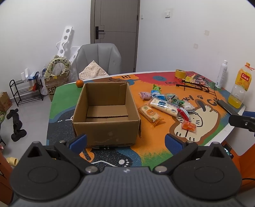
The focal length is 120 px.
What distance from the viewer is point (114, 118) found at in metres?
0.400

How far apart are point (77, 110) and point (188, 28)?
1.326 m

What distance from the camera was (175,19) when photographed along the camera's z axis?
3.430 feet

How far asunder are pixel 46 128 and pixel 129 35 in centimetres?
203.4

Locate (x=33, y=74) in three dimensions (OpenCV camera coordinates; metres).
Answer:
(-1.559, -0.542, 1.493)

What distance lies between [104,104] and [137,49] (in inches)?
77.92

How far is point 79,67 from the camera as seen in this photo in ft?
3.507

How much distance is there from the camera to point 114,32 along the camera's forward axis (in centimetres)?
179.1

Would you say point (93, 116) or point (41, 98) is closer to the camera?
point (93, 116)

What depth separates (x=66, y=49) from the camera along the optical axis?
162.5cm

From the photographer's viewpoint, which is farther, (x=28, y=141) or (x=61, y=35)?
(x=61, y=35)

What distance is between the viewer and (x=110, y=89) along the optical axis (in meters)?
0.425

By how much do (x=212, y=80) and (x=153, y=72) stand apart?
0.596 metres

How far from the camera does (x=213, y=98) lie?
57.2 centimetres

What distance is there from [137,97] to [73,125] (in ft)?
1.137

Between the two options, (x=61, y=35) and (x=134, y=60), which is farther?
(x=134, y=60)

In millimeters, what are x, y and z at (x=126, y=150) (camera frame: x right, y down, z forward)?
(1, 120, 305)

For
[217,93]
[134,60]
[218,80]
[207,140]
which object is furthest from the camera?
[134,60]

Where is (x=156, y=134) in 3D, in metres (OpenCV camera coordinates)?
(0.092, 0.087, 0.358)

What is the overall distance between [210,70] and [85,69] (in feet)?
3.941

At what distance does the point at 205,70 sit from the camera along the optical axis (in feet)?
3.002

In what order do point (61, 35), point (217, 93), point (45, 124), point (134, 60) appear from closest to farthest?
1. point (217, 93)
2. point (45, 124)
3. point (61, 35)
4. point (134, 60)

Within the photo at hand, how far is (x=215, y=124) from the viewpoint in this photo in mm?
394
